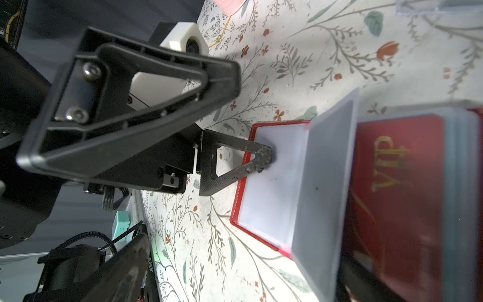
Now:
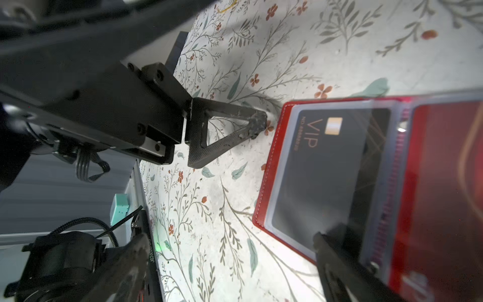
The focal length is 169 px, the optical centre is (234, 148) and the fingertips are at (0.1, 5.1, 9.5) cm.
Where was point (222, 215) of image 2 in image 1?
[209, 220]
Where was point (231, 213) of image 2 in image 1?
[216, 217]
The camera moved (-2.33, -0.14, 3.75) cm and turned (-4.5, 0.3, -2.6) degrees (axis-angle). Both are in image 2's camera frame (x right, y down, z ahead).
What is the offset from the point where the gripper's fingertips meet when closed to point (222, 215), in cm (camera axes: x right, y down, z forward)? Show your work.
Match in image 1: (209, 220)
Lens distortion: small
With the camera's turn undone = (209, 220) rotated by (4.5, -0.3, 2.6) degrees = (206, 204)
Disparity in x = 206 − 222 = -16 px
Pixels from centre = 206 − 234 = -28 px
Depth = (focal length × move right − pixels from centre × move ahead) ÷ disparity = (169 × (-2.33) − (-28) × 3.75) ÷ (-16) = (-393.77 − (-105)) ÷ (-16) = -288.77 ÷ (-16) = 18.0 cm
Right of the camera ≈ -1.3 cm
Down from the camera ≈ 6.7 cm
Offset = (right, down, depth) − fingertips = (-1.3, 6.7, 18.0) − (0.1, 5.1, 9.5) = (-1.4, 1.6, 8.5) cm
Between the fingers? no
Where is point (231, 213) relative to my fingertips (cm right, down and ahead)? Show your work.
Match in image 1: (216, 217)
Lens distortion: small
With the camera's turn undone = (216, 217) rotated by (4.5, -0.3, 2.6) degrees = (213, 201)
Disparity in x = 213 − 231 = -18 px
Pixels from centre = 213 − 234 = -21 px
Depth = (focal length × move right − pixels from centre × move ahead) ÷ disparity = (169 × (-2.33) − (-21) × 3.75) ÷ (-18) = (-393.77 − (-78.75)) ÷ (-18) = -315.02 ÷ (-18) = 17.5 cm
Right of the camera ≈ -0.3 cm
Down from the camera ≈ 6.2 cm
Offset = (right, down, depth) − fingertips = (-0.3, 6.2, 17.5) − (0.1, 5.1, 9.5) = (-0.4, 1.1, 8.0) cm
Between the fingers? no
